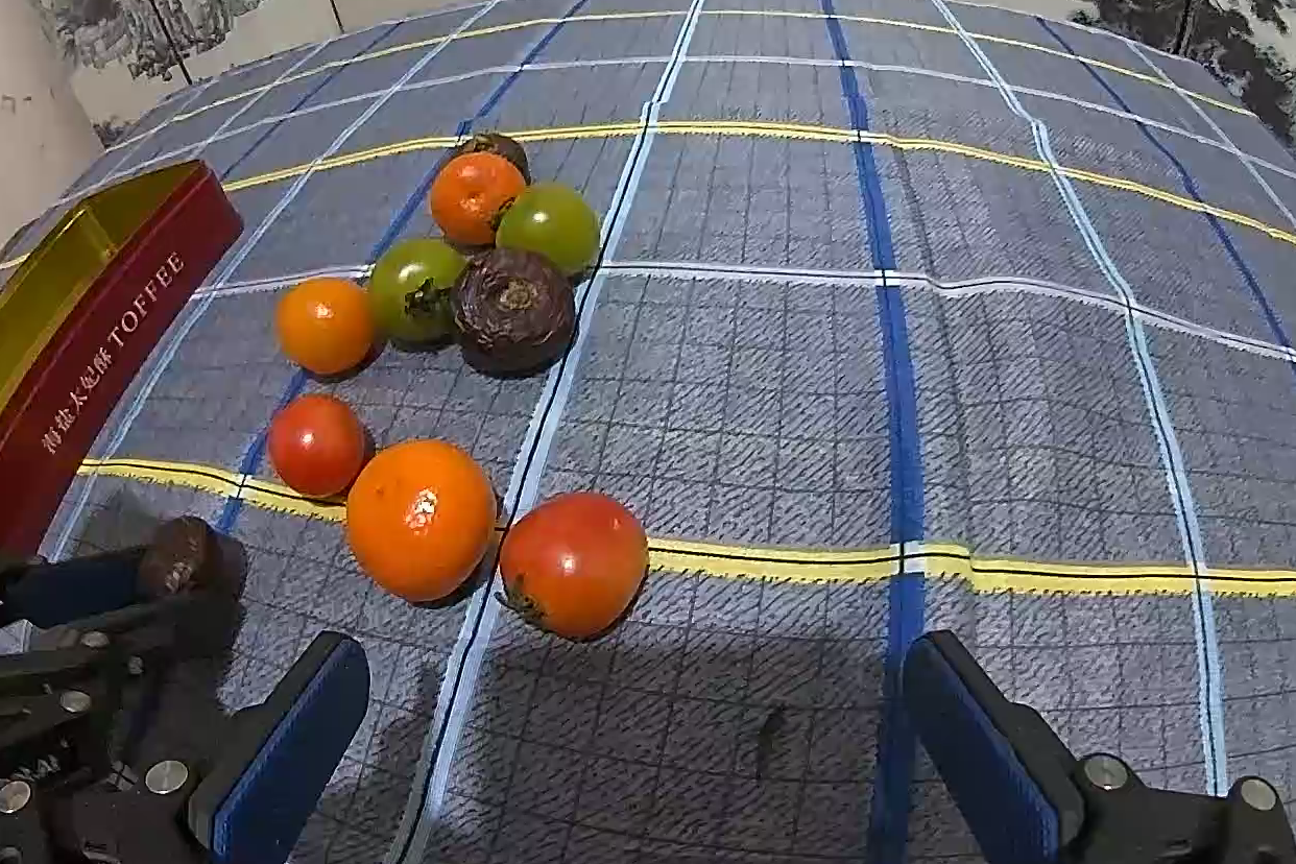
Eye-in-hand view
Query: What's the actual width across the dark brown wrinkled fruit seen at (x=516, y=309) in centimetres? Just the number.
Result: 4
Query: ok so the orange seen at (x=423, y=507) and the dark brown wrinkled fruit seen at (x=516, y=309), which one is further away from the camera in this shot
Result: dark brown wrinkled fruit
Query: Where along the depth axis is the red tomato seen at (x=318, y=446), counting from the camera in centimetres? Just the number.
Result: 17
